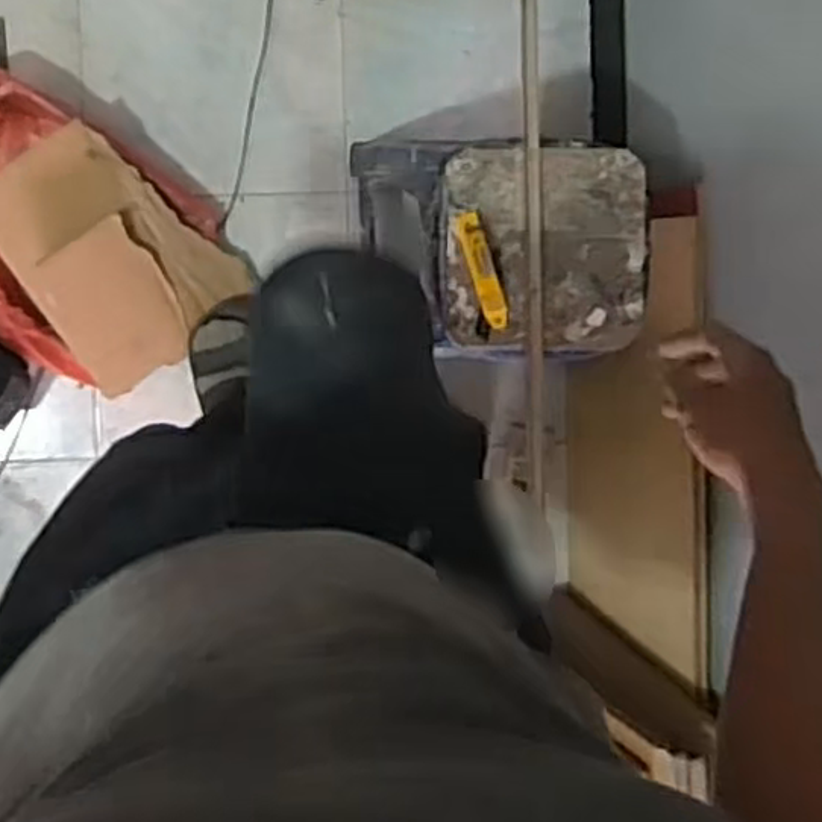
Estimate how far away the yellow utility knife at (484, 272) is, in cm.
112.1
